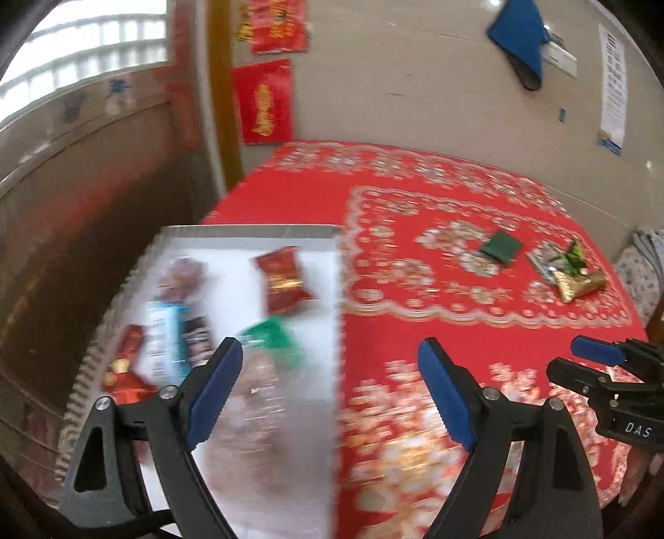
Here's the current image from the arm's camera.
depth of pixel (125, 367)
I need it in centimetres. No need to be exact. around 17 centimetres
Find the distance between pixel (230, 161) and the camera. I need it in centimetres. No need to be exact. around 69 centimetres
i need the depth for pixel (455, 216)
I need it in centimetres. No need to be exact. around 38 centimetres
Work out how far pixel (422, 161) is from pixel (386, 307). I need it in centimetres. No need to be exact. around 48 centimetres
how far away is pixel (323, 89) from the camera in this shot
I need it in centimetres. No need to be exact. around 57 centimetres
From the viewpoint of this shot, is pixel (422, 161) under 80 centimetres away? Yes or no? yes
